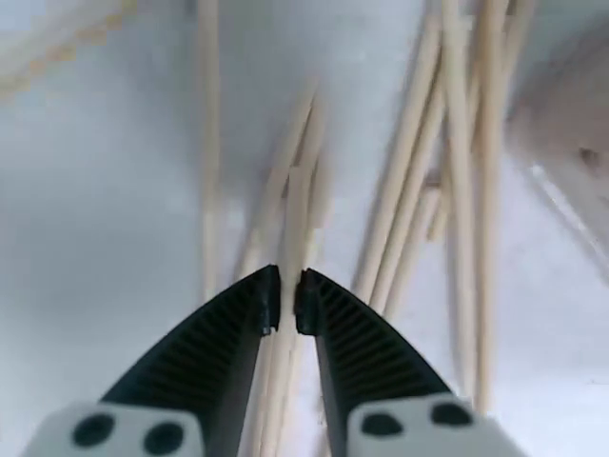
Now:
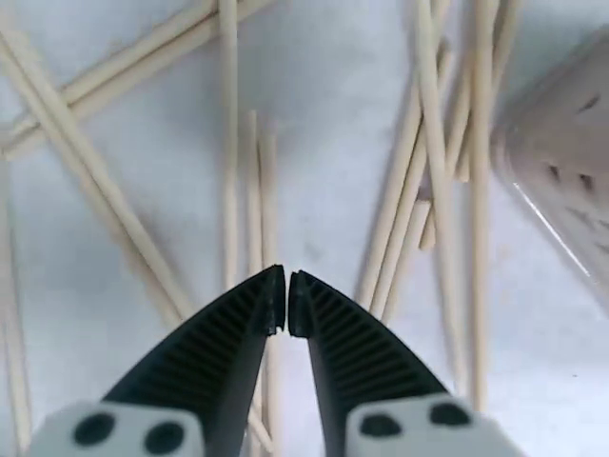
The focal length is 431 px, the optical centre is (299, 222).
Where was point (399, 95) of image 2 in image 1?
[404, 67]
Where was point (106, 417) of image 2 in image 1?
on the gripper
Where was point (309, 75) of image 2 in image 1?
[300, 44]
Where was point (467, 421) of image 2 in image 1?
on the gripper
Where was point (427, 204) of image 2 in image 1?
[438, 191]
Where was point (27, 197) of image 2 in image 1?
out of view
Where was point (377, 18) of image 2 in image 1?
out of view
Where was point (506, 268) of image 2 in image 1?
[520, 263]
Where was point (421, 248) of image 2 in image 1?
[429, 240]
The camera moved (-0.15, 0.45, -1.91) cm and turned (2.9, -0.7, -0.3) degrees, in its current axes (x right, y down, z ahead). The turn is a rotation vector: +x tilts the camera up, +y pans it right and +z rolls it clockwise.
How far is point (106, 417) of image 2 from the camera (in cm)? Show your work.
In image 1: it moves with the camera, so can't triangulate
Depth by eye ~ 7.6 cm
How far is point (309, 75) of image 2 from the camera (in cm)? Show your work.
In image 1: (300, 44)
Lens distortion: small
Without the rotation = (300, 44) rotated by (-2.9, 0.7, 0.3) degrees = (306, 69)
Disparity in y = 69 - 75 = -6 px, too small to triangulate
Depth by eye ~ 15.7 cm
